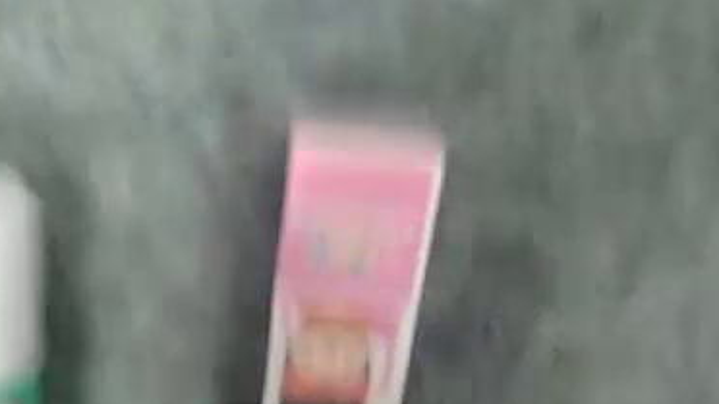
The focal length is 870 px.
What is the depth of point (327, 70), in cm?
9.9
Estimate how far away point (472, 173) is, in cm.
10.4
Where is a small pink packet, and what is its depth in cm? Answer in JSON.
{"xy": [362, 180], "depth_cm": 8.9}
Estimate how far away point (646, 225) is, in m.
0.106
